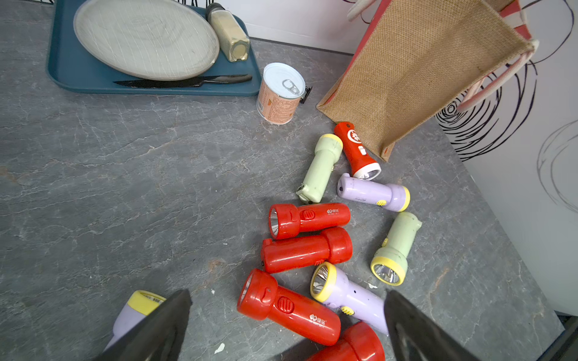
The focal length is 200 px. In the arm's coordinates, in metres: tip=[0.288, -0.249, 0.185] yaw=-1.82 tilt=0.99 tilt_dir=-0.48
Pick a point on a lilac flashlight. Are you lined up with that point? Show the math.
Lilac flashlight: at (390, 196)
Going straight down, the gripper lands at: (240, 296)
Offset right in the image ≈ 0.235 m
Offset up in the image ≈ 0.141 m
Image right, in the arm's axes = (cos(yaw), sin(yaw)) = (cos(-1.82), sin(-1.82)) = (-0.247, -0.969)
Image up, in the arm's axes = (-sin(yaw), cos(yaw)) = (0.969, -0.247)
Move = offset right * image right + offset up * image up = 0.235 * (-0.247, -0.969) + 0.141 * (0.969, -0.247) = (0.079, -0.263) m
New position = tip + move = (0.288, -0.249) + (0.079, -0.263) = (0.367, -0.512) m
Length of the move = sqrt(0.079^2 + (-0.263)^2) = 0.275 m
Lined up (within 0.02 m)? 0.275 >= 0.02, so no
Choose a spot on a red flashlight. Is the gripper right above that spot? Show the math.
Red flashlight: at (292, 220)
Going straight down, the gripper lands at: (240, 296)
Offset right in the image ≈ 0.054 m
Offset up in the image ≈ 0.082 m
Image right, in the arm's axes = (cos(yaw), sin(yaw)) = (cos(-1.82), sin(-1.82)) = (-0.247, -0.969)
Image up, in the arm's axes = (-sin(yaw), cos(yaw)) = (0.969, -0.247)
Move = offset right * image right + offset up * image up = 0.054 * (-0.247, -0.969) + 0.082 * (0.969, -0.247) = (0.066, -0.073) m
New position = tip + move = (0.288, -0.249) + (0.066, -0.073) = (0.354, -0.322) m
Length of the move = sqrt(0.066^2 + (-0.073)^2) = 0.098 m
Lined up (within 0.02 m)? 0.098 >= 0.02, so no
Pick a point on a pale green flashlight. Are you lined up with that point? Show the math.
Pale green flashlight: at (330, 144)
Going straight down, the gripper lands at: (240, 296)
Offset right in the image ≈ 0.124 m
Offset up in the image ≈ 0.211 m
Image right, in the arm's axes = (cos(yaw), sin(yaw)) = (cos(-1.82), sin(-1.82)) = (-0.247, -0.969)
Image up, in the arm's axes = (-sin(yaw), cos(yaw)) = (0.969, -0.247)
Move = offset right * image right + offset up * image up = 0.124 * (-0.247, -0.969) + 0.211 * (0.969, -0.247) = (0.174, -0.172) m
New position = tip + move = (0.288, -0.249) + (0.174, -0.172) = (0.462, -0.421) m
Length of the move = sqrt(0.174^2 + (-0.172)^2) = 0.245 m
Lined up (within 0.02 m)? 0.245 >= 0.02, so no
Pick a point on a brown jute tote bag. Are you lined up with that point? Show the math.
Brown jute tote bag: at (432, 45)
Going straight down, the gripper lands at: (240, 296)
Offset right in the image ≈ 0.224 m
Offset up in the image ≈ 0.306 m
Image right, in the arm's axes = (cos(yaw), sin(yaw)) = (cos(-1.82), sin(-1.82)) = (-0.247, -0.969)
Image up, in the arm's axes = (-sin(yaw), cos(yaw)) = (0.969, -0.247)
Move = offset right * image right + offset up * image up = 0.224 * (-0.247, -0.969) + 0.306 * (0.969, -0.247) = (0.241, -0.293) m
New position = tip + move = (0.288, -0.249) + (0.241, -0.293) = (0.529, -0.542) m
Length of the move = sqrt(0.241^2 + (-0.293)^2) = 0.379 m
Lined up (within 0.02 m)? 0.379 >= 0.02, so no
